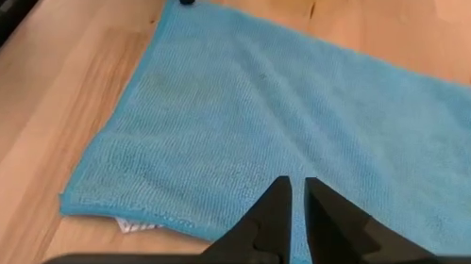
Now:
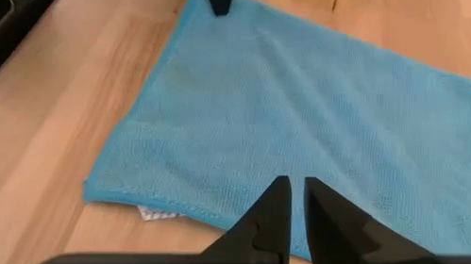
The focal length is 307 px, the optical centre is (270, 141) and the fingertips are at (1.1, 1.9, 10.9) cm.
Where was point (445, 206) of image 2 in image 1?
[424, 207]
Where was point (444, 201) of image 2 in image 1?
[422, 202]
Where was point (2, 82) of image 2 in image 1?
out of view
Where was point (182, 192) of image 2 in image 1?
[161, 203]
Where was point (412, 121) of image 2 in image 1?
[390, 124]
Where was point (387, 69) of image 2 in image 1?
[365, 73]
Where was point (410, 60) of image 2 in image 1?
[387, 64]
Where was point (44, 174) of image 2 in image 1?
[19, 189]
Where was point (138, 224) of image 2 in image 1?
[116, 236]
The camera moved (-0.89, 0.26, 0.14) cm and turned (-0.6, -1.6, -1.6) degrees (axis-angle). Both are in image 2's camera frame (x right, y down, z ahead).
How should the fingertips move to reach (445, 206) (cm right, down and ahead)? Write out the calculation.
Same point in image 1: (424, 207)
Lens distortion: small, but there's too little parallax to triangulate reliably
Depth by eye ≈ 21.3 cm
Right of the camera ≈ 12.3 cm
Down from the camera ≈ 4.5 cm
From the fingertips = (right, down, depth) − fingertips = (12.3, 4.5, 21.3) − (1.1, 1.9, 10.9) = (11.2, 2.6, 10.4) cm
Between the fingers? no
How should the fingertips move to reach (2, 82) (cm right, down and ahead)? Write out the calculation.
Same point in image 1: out of view, so can't triangulate
Depth by eye ≈ 20.4 cm
Right of the camera ≈ -18.1 cm
Down from the camera ≈ -4.0 cm
From the fingertips = (right, down, depth) − fingertips = (-18.1, -4.0, 20.4) − (1.1, 1.9, 10.9) = (-19.2, -5.9, 9.5) cm
Between the fingers? no
